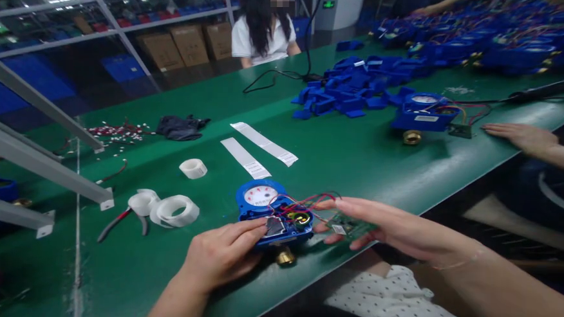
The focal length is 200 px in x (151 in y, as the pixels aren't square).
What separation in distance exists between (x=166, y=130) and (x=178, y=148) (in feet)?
0.301

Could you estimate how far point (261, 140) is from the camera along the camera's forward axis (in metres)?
0.601

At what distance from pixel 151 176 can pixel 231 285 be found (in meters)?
0.424

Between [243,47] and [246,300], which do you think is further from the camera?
[243,47]

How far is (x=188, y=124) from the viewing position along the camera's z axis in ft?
2.139

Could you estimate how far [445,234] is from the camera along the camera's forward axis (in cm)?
22.3

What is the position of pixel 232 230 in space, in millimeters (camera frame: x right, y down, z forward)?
(-69, 130, 252)

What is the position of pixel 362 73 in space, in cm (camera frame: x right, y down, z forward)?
(28.8, -41.1, 83.3)

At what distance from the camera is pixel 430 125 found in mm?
538

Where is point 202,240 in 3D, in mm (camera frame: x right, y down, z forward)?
(-111, 151, 250)

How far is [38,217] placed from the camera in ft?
1.344

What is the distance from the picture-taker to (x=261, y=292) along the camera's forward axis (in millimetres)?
274

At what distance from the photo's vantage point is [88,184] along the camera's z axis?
40.6cm

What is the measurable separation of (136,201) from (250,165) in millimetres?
282

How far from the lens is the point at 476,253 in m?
0.217

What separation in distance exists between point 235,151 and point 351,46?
46.89 inches

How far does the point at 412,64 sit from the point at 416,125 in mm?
535

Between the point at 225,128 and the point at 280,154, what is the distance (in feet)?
0.903

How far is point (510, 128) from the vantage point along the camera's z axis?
58.3cm
